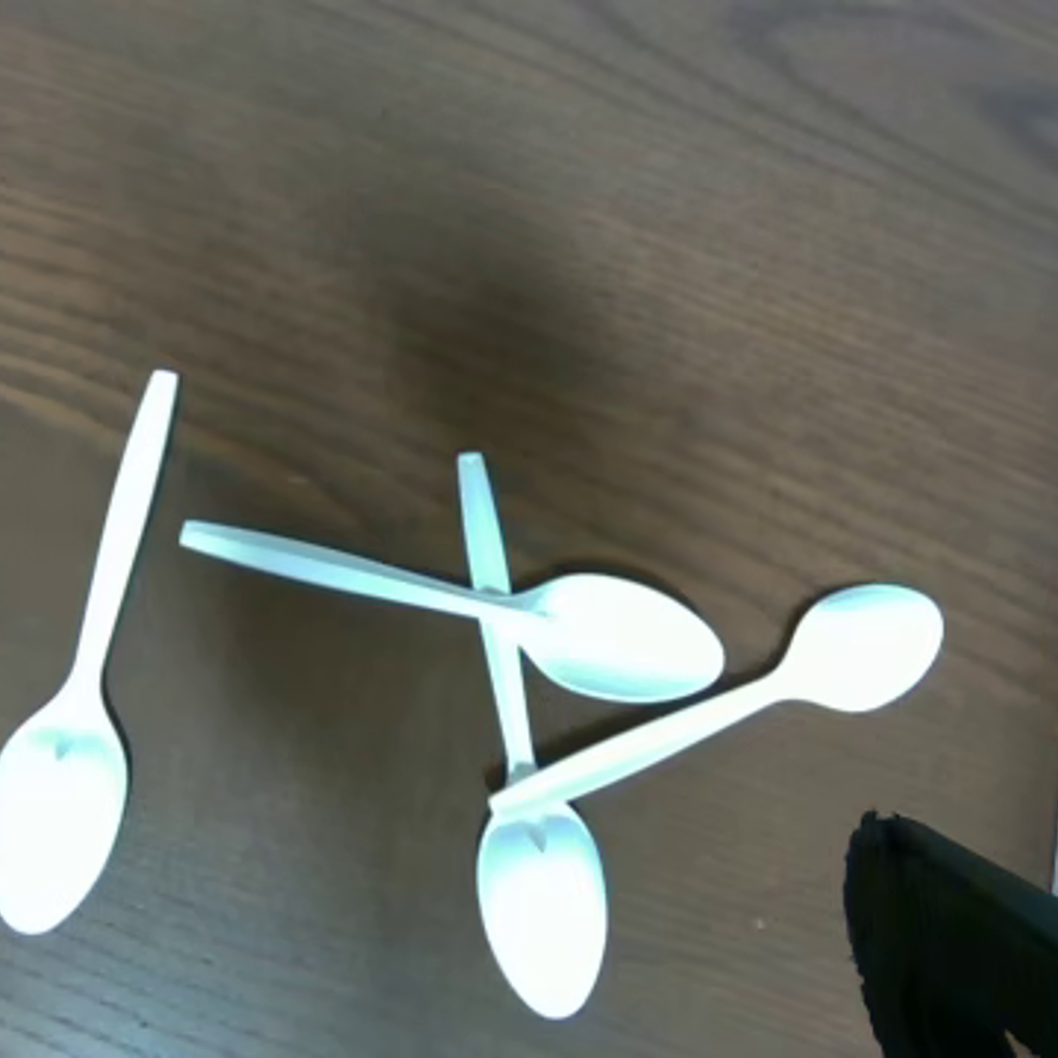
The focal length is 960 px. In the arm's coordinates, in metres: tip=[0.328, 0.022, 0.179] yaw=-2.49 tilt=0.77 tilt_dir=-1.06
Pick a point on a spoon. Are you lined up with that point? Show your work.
Spoon: at (60, 780)
Going straight down, the gripper lands at: (296, 846)
Offset right in the image ≈ -0.066 m
Offset up in the image ≈ 0.017 m
Image right, in the arm's axes = (cos(yaw), sin(yaw)) = (cos(-2.49), sin(-2.49)) = (-0.795, -0.606)
Image up, in the arm's axes = (-sin(yaw), cos(yaw)) = (0.606, -0.795)
Move = offset right × image right + offset up × image up = -0.066 × (-0.795, -0.606) + 0.017 × (0.606, -0.795) = (0.063, 0.026) m
Goal = tip + move = (0.328, 0.022) + (0.063, 0.026) = (0.391, 0.048) m
Length of the move = √(0.063² + 0.026²) = 0.068 m
Lined up (within 0.02 m)? 0.068 ≥ 0.02, so no
